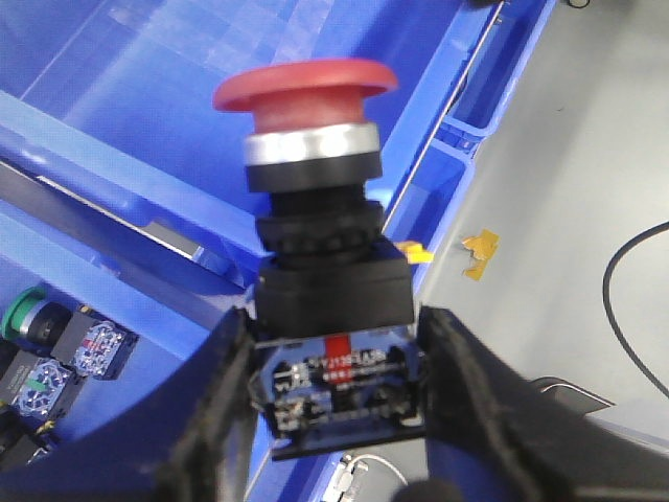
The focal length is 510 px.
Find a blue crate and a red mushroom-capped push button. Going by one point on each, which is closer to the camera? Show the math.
Blue crate: at (110, 81), depth ≈ 44.1 cm
Red mushroom-capped push button: at (319, 93), depth ≈ 9.7 cm
Comparison: 9.7 < 44.1
Closer: red mushroom-capped push button
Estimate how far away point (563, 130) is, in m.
1.397
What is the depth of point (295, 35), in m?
0.462
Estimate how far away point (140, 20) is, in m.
0.465
